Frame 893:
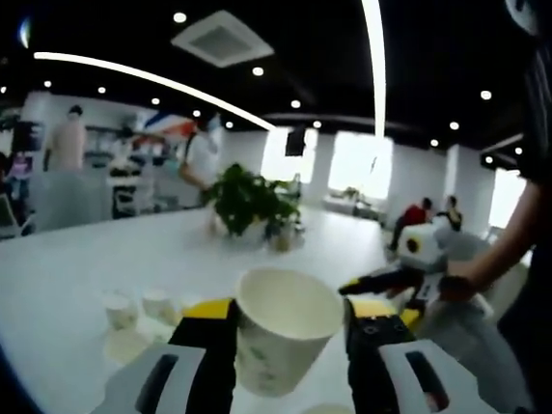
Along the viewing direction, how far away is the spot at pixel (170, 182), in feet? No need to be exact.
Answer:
8 feet
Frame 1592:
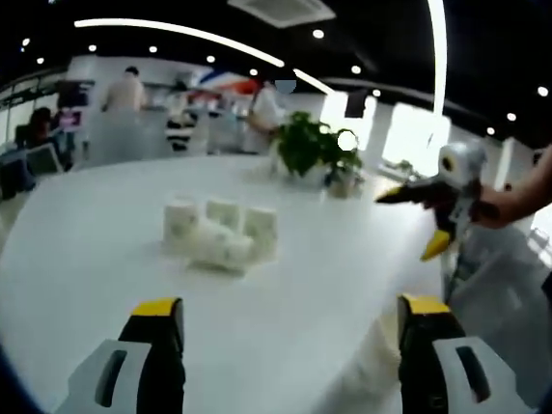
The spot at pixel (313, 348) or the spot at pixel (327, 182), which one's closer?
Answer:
the spot at pixel (313, 348)
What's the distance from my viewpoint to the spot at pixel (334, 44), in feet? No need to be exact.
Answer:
9 feet
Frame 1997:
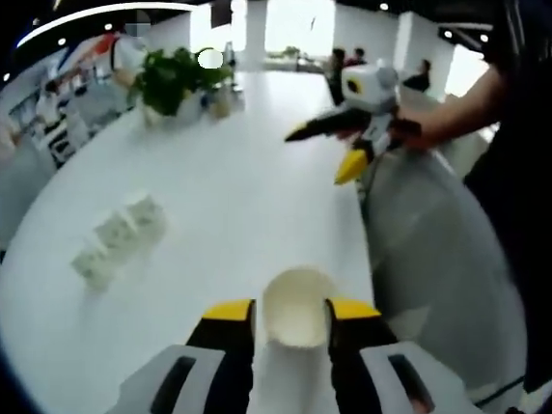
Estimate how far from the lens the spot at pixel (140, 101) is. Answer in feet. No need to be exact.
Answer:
2 feet
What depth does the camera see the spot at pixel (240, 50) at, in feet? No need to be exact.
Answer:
13 feet
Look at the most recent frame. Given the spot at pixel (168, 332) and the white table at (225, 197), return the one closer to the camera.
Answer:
the spot at pixel (168, 332)
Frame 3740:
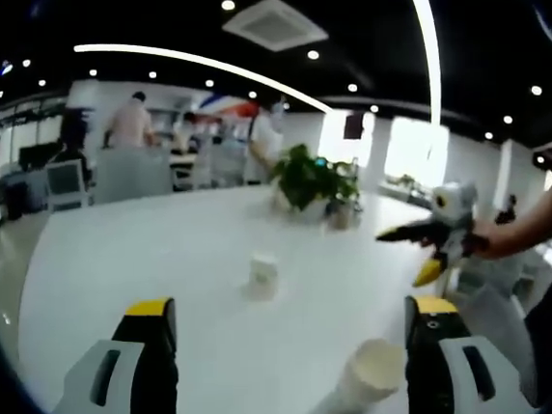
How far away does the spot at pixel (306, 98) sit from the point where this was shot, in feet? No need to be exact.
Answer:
16 feet
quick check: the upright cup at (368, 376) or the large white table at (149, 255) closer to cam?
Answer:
the upright cup
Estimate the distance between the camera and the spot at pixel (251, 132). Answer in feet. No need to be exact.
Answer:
5 feet
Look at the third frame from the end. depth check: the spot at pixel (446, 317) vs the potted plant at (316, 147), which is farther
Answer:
the potted plant at (316, 147)
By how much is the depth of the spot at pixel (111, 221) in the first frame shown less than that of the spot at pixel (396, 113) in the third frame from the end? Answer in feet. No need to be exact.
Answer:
11 feet
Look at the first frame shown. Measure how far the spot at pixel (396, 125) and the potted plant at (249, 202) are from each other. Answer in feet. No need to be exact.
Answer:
15 feet
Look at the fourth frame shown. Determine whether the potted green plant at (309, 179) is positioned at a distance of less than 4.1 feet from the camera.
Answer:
yes
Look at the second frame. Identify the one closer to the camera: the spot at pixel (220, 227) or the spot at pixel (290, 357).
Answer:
the spot at pixel (290, 357)
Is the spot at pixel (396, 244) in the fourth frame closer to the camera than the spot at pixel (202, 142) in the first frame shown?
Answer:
yes
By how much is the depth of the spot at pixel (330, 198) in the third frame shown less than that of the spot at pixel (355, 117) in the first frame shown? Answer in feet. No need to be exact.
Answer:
12 feet
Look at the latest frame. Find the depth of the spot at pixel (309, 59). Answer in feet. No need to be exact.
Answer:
10 feet
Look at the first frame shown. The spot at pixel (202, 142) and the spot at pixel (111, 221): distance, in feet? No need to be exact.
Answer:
3 feet
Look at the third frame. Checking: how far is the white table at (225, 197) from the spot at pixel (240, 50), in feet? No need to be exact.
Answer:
17 feet
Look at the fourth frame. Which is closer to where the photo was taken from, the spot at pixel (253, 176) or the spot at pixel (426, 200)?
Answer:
the spot at pixel (253, 176)
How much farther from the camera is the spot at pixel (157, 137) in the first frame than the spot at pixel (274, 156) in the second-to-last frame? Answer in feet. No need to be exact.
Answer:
13 feet
